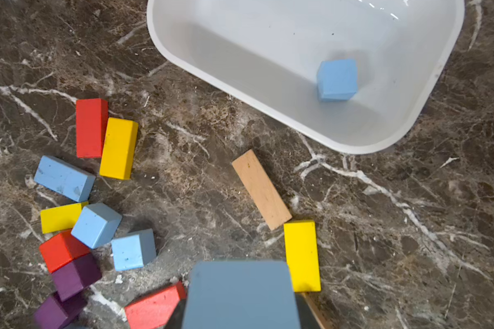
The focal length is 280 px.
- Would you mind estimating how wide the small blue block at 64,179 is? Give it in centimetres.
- I'd estimate 3cm.
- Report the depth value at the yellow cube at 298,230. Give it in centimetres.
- That's 27cm.
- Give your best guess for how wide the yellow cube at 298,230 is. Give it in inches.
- About 1in, judging by the image.
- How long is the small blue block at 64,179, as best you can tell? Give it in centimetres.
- Approximately 6cm.
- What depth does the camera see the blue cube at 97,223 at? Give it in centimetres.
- 28cm or so.
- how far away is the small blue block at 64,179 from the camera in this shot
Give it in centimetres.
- Maybe 30cm.
